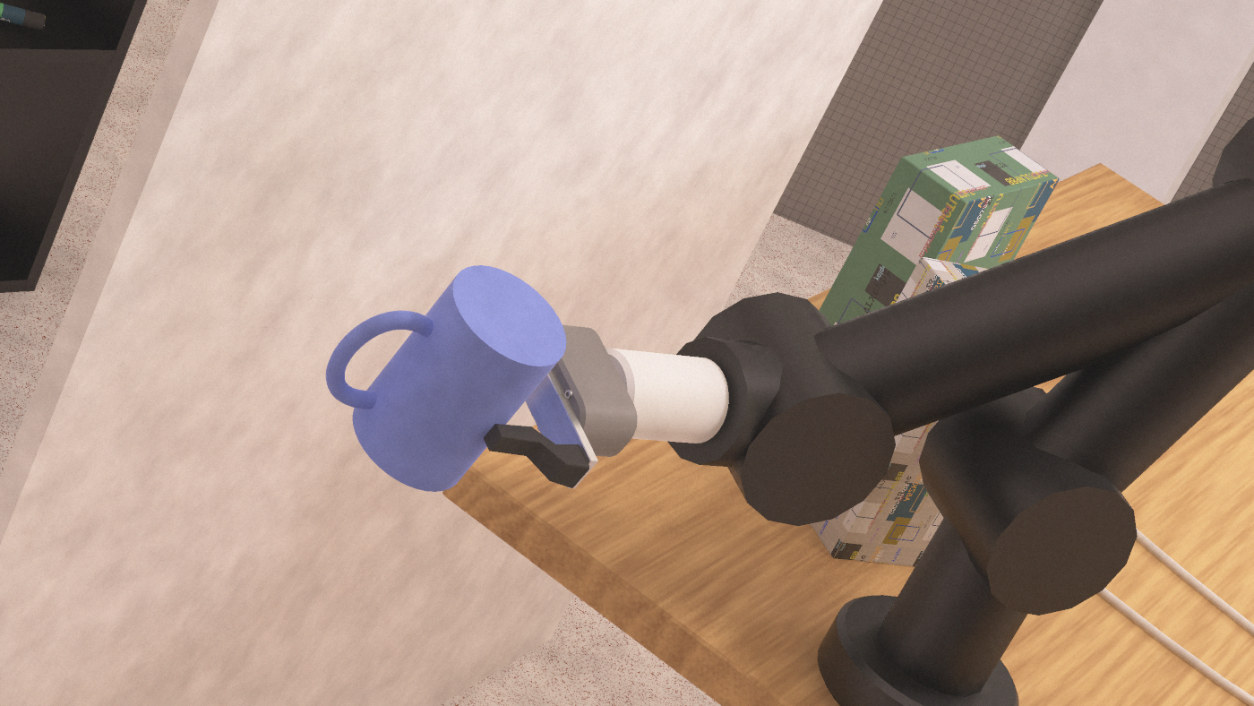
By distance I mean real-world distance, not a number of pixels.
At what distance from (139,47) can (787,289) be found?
3.371 feet

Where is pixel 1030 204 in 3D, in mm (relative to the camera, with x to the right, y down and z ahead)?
(293, -108, 2073)

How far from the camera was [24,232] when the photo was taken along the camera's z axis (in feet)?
11.046

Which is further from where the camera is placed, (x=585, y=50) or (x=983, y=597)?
(x=585, y=50)

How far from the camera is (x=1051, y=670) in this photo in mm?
1883

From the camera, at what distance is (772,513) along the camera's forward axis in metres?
1.660

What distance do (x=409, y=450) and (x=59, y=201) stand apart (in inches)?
75.23

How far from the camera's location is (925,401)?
1649mm

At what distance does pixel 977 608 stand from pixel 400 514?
0.991m

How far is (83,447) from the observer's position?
1999 millimetres

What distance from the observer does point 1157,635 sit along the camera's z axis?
1980mm

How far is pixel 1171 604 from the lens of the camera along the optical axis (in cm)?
204.0

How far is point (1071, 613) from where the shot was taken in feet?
6.443

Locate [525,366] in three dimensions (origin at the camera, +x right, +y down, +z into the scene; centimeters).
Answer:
(-5.2, 0.7, 147.1)

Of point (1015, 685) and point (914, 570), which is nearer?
point (914, 570)

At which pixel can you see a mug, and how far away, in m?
(450, 375), 1.478 m

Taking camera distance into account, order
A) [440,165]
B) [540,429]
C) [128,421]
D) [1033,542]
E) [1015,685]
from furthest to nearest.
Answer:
[440,165], [128,421], [1015,685], [1033,542], [540,429]

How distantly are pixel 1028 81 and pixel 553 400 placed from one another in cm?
298.5
